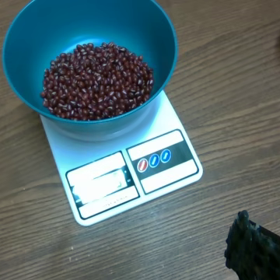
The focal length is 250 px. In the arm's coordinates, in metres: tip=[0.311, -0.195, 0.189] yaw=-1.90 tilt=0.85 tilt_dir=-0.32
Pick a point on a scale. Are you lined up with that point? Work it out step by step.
Scale: pixel (175, 133)
Where the gripper would land, going straight down: (113, 239)
Offset right in the picture ≈ 0.071 m
Offset up in the picture ≈ 0.115 m
Picture right, in the arm's axes = (cos(yaw), sin(yaw)) = (cos(-1.90), sin(-1.90)) = (-0.323, -0.946)
Picture up, in the arm's axes = (-sin(yaw), cos(yaw)) = (0.946, -0.323)
Move = offset right × picture right + offset up × picture up = 0.071 × (-0.323, -0.946) + 0.115 × (0.946, -0.323) = (0.086, -0.104) m
Goal = tip + move = (0.311, -0.195) + (0.086, -0.104) = (0.397, -0.299) m
Distance to move = √(0.086² + (-0.104)²) = 0.135 m
Lined up (within 0.02 m)? 0.135 ≥ 0.02, so no
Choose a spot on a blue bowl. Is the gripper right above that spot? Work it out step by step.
Blue bowl: pixel (89, 22)
Where the gripper would land, going straight down: (113, 239)
Offset right in the picture ≈ -0.031 m
Offset up in the picture ≈ 0.242 m
Picture right, in the arm's axes = (cos(yaw), sin(yaw)) = (cos(-1.90), sin(-1.90)) = (-0.323, -0.946)
Picture up, in the arm's axes = (-sin(yaw), cos(yaw)) = (0.946, -0.323)
Move = offset right × picture right + offset up × picture up = -0.031 × (-0.323, -0.946) + 0.242 × (0.946, -0.323) = (0.239, -0.049) m
Goal = tip + move = (0.311, -0.195) + (0.239, -0.049) = (0.550, -0.244) m
Distance to move = √(0.239² + (-0.049)²) = 0.244 m
Lined up (within 0.02 m)? 0.244 ≥ 0.02, so no
